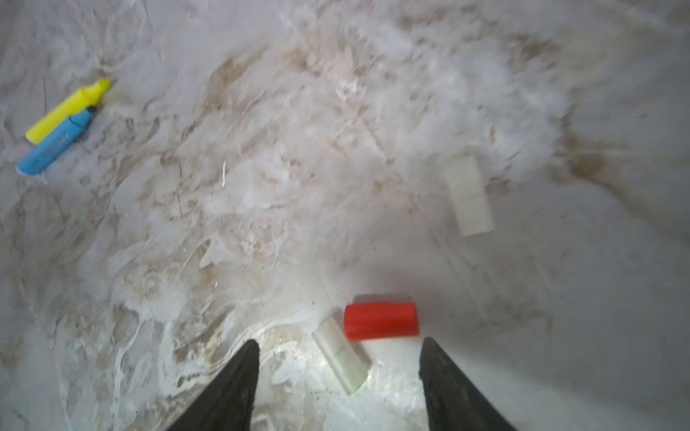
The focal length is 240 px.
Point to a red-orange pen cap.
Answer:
(381, 320)

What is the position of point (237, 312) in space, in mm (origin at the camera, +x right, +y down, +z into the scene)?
(-72, 64, 170)

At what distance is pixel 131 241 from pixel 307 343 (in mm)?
179

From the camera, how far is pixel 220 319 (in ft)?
0.57

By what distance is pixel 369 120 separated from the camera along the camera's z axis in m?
0.15

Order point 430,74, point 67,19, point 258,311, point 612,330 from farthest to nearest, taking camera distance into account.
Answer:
point 67,19 > point 258,311 > point 430,74 > point 612,330

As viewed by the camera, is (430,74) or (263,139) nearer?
(430,74)

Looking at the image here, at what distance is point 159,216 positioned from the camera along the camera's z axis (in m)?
0.20

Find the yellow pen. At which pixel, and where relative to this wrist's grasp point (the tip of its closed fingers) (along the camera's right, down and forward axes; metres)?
(69, 110), offset (-0.264, -0.145, 0.140)

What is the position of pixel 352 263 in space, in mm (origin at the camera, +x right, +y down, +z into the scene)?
(7, 28, 146)

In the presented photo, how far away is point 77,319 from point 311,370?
24.0 cm

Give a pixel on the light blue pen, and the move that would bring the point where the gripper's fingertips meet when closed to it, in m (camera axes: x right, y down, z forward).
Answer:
(56,144), offset (-0.285, -0.116, 0.147)

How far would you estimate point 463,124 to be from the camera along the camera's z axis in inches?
5.18

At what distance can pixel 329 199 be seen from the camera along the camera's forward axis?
0.504 ft

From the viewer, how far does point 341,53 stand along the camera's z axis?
159 millimetres

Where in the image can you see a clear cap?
(342, 354)

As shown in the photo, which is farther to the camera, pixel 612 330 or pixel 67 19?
pixel 67 19

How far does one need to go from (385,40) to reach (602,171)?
13.0 centimetres

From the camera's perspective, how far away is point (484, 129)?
0.421ft

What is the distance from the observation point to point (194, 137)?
0.641 feet

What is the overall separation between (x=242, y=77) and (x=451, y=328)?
0.690 feet
